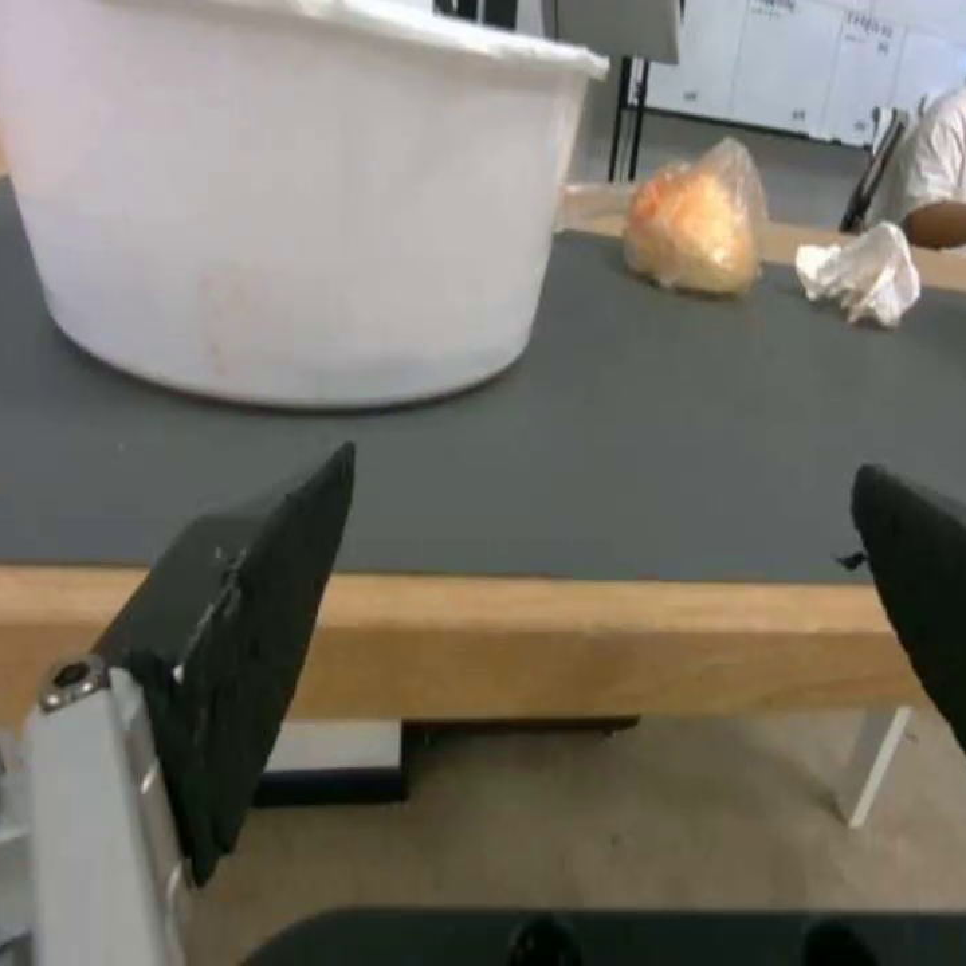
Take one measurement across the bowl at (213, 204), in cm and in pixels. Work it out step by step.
Physical size ≈ 17.6 cm
Edge pixels: (16, 204), (558, 204)
Size in pixels = 558 - 16 = 542 px
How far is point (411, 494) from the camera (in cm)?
19.3
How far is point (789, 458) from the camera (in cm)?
25.9
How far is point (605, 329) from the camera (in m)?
0.343
